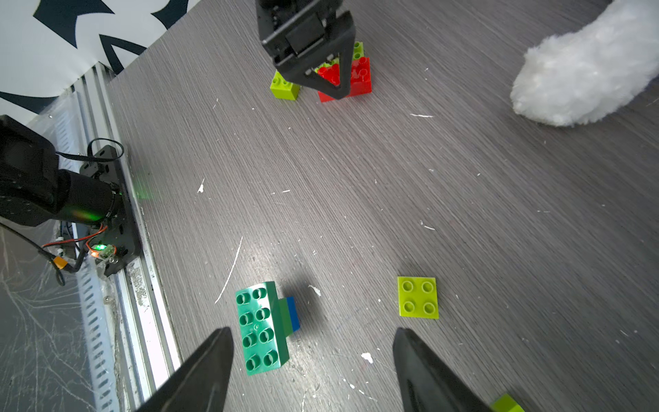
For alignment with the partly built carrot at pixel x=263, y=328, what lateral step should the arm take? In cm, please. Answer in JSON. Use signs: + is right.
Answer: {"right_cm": -4.7}
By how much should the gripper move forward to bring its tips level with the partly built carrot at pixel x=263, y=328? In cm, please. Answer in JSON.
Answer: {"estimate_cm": 6.8}
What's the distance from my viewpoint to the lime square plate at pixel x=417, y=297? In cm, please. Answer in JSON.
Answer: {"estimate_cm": 20.2}
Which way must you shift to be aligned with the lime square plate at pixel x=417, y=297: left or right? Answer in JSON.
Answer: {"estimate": "right"}
